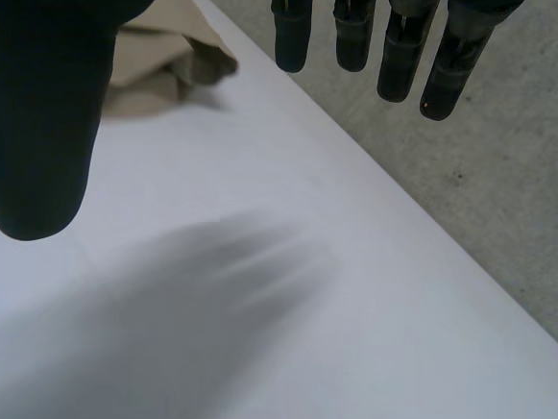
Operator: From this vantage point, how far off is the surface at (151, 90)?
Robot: 0.463 meters
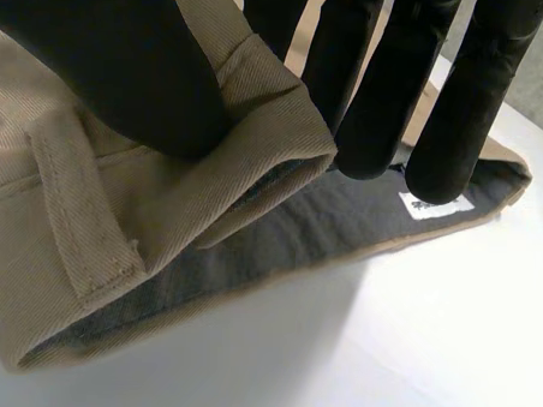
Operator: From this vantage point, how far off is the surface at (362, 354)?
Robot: 0.159 meters
